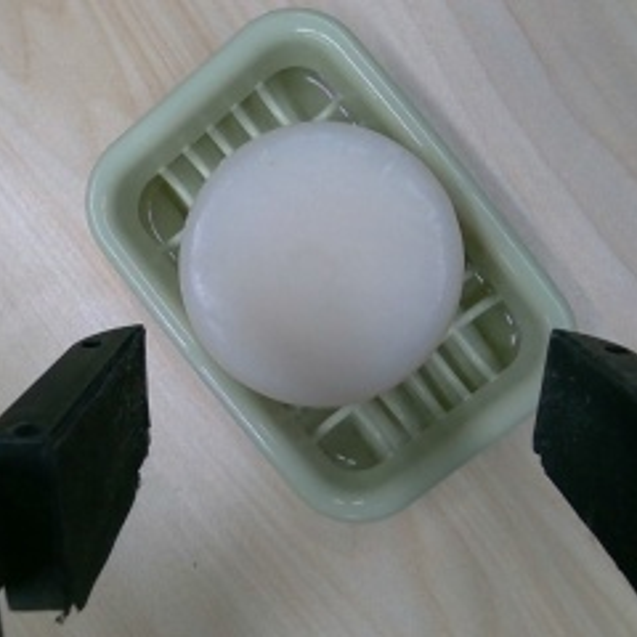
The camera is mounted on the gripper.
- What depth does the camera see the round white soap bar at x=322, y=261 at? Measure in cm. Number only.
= 12.4
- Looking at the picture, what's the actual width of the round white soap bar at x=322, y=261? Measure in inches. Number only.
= 2.4
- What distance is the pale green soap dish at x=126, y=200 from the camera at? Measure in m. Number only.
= 0.148
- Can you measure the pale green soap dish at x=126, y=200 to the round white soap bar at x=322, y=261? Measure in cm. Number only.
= 5.8
